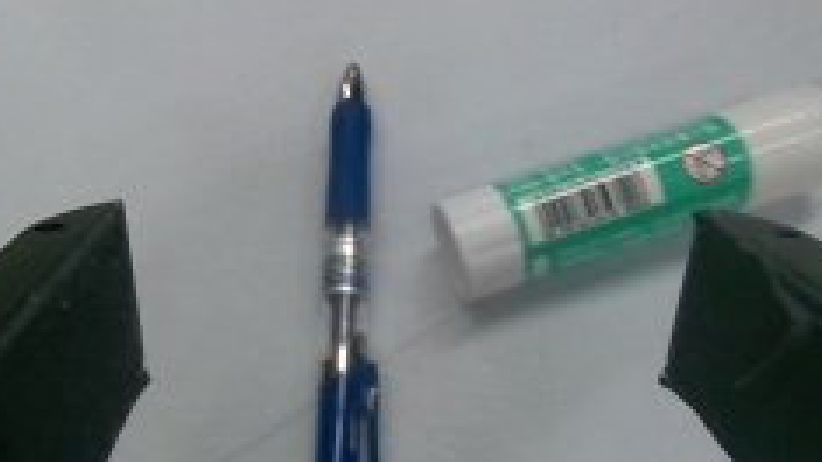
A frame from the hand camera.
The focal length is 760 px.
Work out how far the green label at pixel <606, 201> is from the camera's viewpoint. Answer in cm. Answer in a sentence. From the lens, the green label at pixel <606, 201> is about 17.3 centimetres away.
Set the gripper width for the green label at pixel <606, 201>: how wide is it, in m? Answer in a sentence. The real-world width of the green label at pixel <606, 201> is close to 0.022 metres.
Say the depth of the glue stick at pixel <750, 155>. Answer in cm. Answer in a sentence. The glue stick at pixel <750, 155> appears at a camera distance of 17.4 centimetres.
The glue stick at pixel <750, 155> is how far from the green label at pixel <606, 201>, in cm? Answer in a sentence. A straight line from the green label at pixel <606, 201> to the glue stick at pixel <750, 155> would be 3.5 centimetres long.
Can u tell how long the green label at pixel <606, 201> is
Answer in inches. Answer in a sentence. From one end to the other, the green label at pixel <606, 201> is roughly 2.2 inches.
